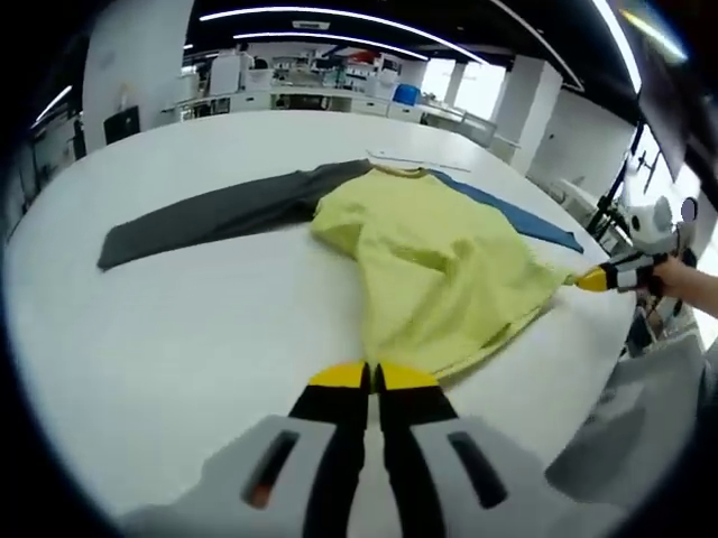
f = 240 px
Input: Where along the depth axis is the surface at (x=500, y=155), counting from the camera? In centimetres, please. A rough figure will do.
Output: 334
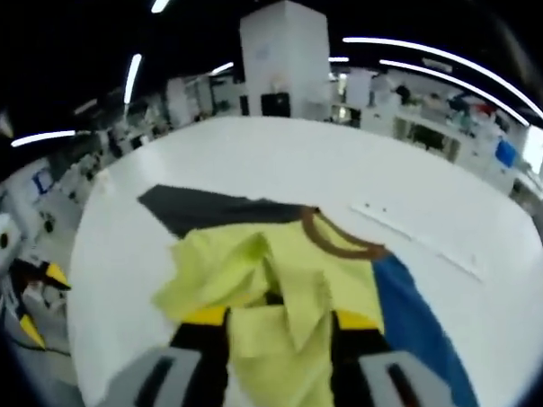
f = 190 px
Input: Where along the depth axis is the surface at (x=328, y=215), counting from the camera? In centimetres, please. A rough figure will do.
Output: 31
